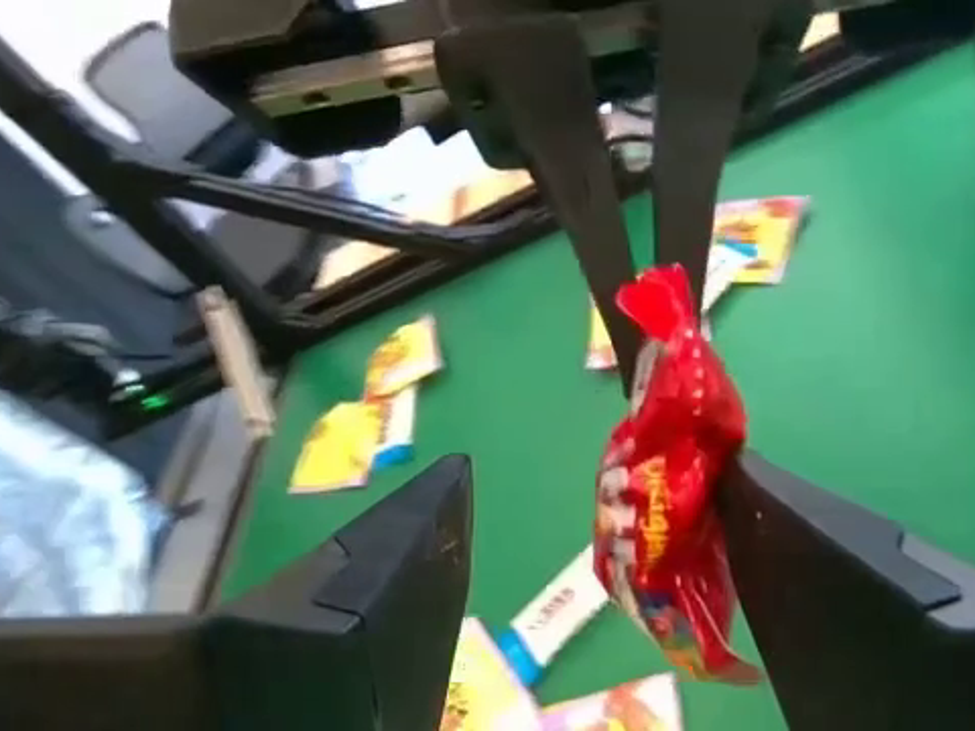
Gripper-to-red candy packet at (681, 433) alignment offset, please. 0.5 inches to the right, 0.4 inches up
Can you tell how far the red candy packet at (681, 433) is from the camera? 4.1 inches
